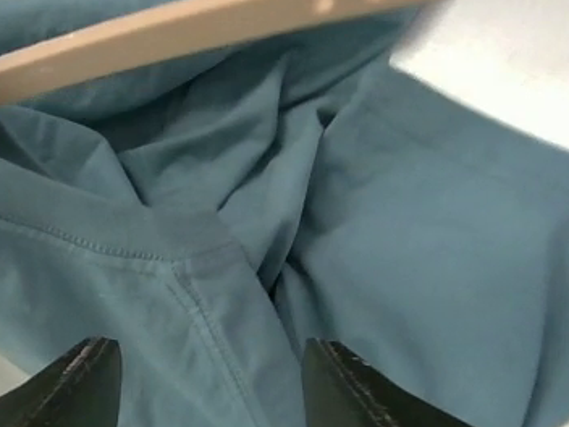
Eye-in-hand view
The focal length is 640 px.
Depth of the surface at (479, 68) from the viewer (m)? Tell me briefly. 0.325 metres.
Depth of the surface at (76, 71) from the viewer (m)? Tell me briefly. 0.201 metres.
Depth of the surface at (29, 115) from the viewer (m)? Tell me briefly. 0.307 metres.
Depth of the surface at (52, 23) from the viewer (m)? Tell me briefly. 0.316 metres.
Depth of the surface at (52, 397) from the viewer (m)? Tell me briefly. 0.097 metres.
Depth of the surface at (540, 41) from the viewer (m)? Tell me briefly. 0.317 metres.
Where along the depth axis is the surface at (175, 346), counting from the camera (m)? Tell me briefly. Roughly 0.261 metres.
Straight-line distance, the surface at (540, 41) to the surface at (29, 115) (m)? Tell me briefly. Somewhere around 0.246 metres.
